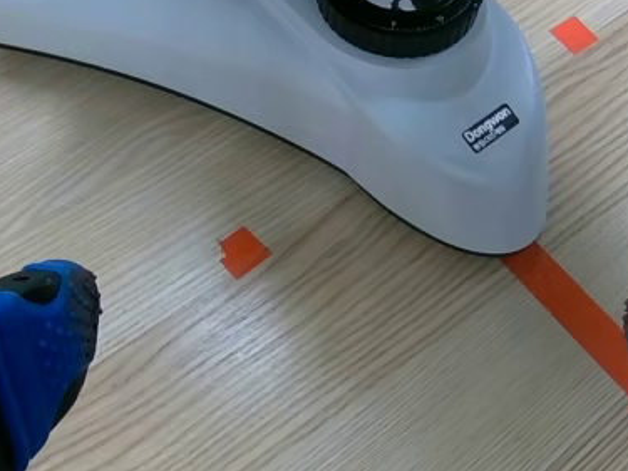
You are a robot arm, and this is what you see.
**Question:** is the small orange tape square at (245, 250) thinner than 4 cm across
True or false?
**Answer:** True

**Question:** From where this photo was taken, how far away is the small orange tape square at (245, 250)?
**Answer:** 295 mm, roughly.

